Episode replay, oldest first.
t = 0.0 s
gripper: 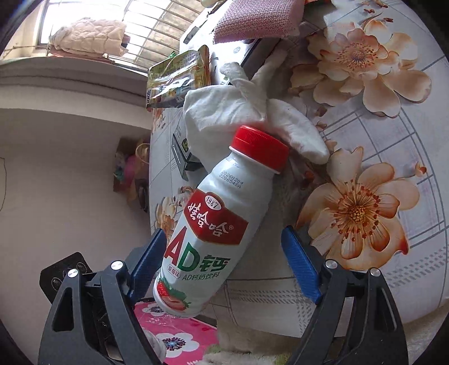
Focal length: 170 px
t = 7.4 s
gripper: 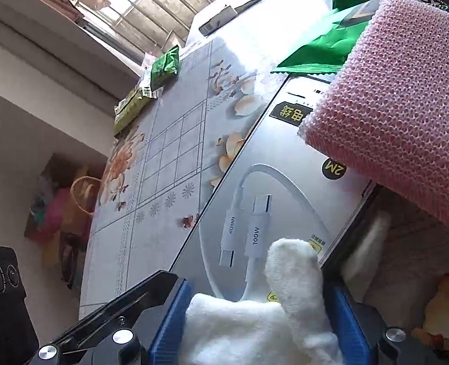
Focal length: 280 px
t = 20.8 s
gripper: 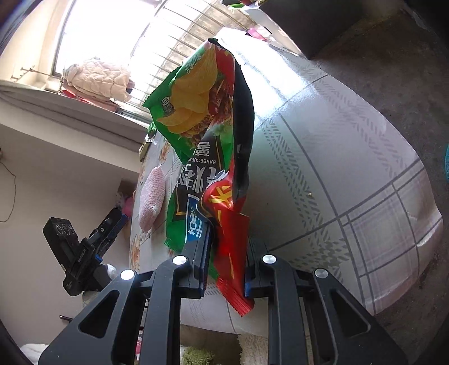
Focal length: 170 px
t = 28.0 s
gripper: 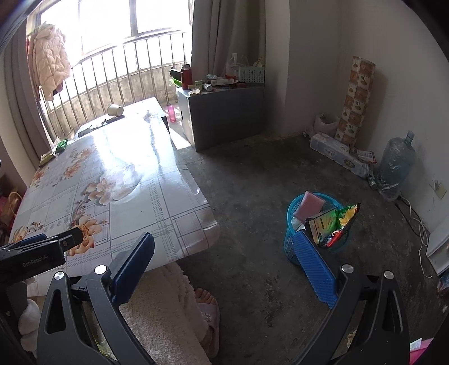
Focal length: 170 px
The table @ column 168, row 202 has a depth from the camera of 26 centimeters.
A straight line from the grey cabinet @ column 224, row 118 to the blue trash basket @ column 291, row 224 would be 83 centimeters long.
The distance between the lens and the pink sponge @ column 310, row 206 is 57 centimeters.
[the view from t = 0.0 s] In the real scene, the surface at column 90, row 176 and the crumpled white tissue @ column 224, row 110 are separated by 160 centimeters, point to point.
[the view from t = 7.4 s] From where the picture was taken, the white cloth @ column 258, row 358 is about 8 centimeters away.
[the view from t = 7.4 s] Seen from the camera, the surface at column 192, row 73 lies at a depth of 36 centimeters.
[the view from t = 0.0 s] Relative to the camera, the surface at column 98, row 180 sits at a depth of 126 centimeters.
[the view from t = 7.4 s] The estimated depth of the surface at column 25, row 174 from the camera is 115 centimeters.
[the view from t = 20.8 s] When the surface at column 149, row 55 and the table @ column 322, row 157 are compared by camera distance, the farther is the surface at column 149, row 55.
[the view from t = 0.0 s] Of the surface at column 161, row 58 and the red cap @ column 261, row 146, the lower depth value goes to the red cap @ column 261, row 146.
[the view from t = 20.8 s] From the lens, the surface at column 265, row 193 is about 14 centimeters away.
